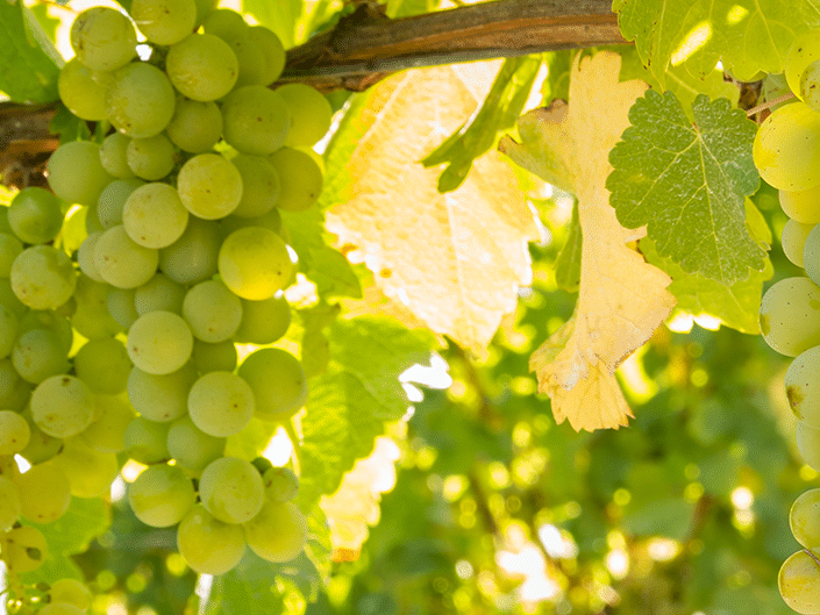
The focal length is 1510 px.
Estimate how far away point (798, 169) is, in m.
0.308
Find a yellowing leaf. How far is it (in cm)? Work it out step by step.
Pixel: (605, 248)
Edges: (584, 59), (601, 426)
Size in the image = √((601 - 584)² + (426 - 59)²) = 367 px
Real size ≈ 10.0 cm
Distance = focal length × real size / size in the image = 1510 × 10.0 / 367 = 41.1 cm
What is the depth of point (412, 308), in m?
0.515
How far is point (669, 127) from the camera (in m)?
0.359
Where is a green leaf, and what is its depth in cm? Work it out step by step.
Pixel: (689, 183)
Edges: (650, 91), (731, 280)
Size in the image = √((731 - 650)² + (280 - 91)²) = 206 px
Real size ≈ 5.0 cm
Distance = focal length × real size / size in the image = 1510 × 5.0 / 206 = 36.7 cm
